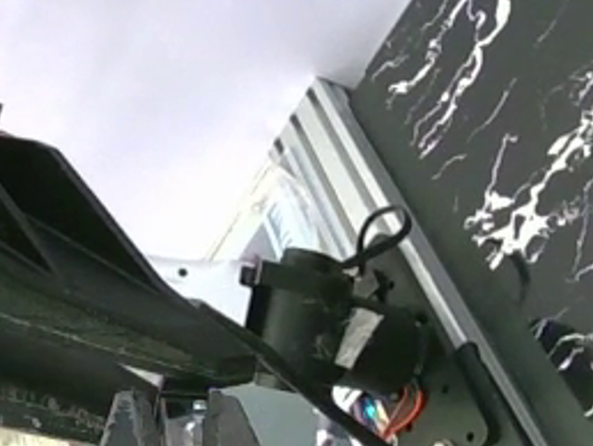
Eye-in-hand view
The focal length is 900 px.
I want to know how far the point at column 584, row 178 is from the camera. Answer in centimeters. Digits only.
56.0

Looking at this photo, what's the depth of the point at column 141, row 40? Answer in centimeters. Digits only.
77.5

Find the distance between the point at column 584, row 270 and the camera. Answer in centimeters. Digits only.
54.1

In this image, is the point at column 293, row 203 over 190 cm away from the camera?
no

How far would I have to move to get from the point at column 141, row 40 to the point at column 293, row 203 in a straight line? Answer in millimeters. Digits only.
196

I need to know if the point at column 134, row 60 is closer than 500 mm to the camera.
no

